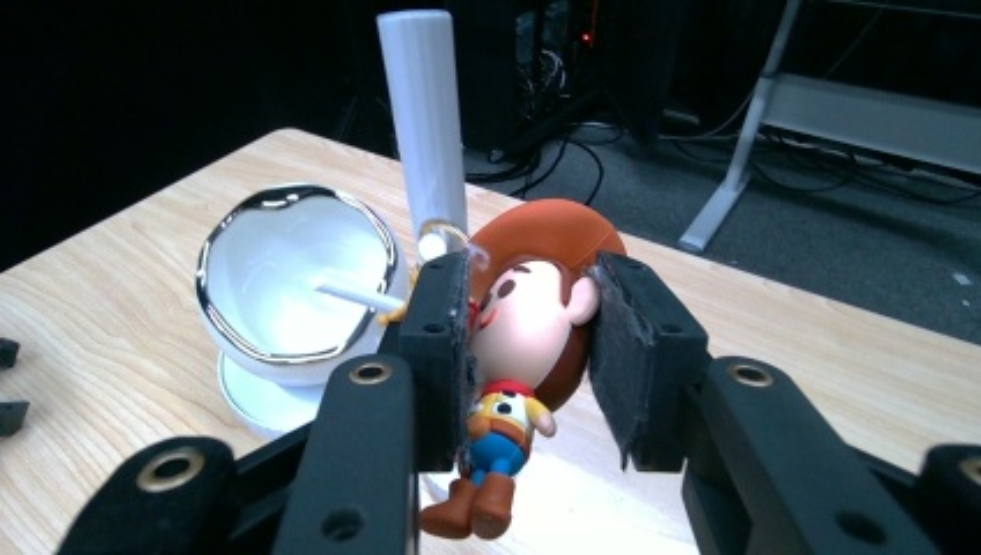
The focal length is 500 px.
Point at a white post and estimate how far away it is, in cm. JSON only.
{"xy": [424, 114], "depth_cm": 14.4}
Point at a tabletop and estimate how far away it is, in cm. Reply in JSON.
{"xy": [105, 313], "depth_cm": 43.3}
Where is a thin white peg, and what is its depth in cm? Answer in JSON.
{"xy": [352, 292], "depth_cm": 20.4}
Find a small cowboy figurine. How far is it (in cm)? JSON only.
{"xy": [526, 348], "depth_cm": 9.5}
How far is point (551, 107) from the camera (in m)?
1.805
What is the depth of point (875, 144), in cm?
132.1
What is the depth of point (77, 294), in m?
0.451
